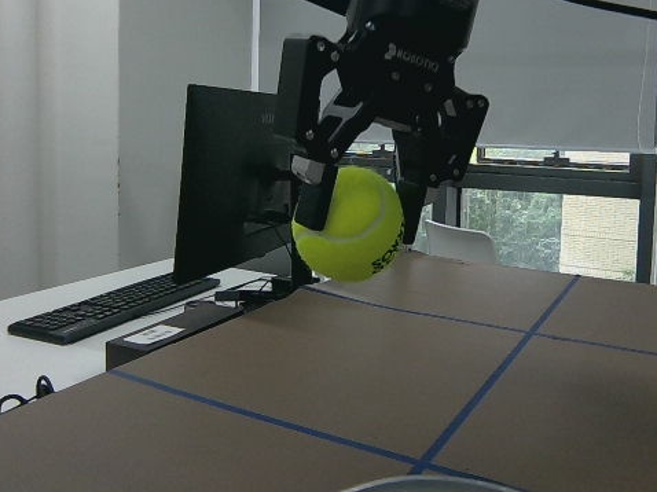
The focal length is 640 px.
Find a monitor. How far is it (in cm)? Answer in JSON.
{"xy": [237, 188], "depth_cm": 111.8}
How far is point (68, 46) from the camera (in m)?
2.24
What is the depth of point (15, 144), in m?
2.25
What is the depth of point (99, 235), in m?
2.25
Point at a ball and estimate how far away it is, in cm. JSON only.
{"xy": [359, 241], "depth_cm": 33.6}
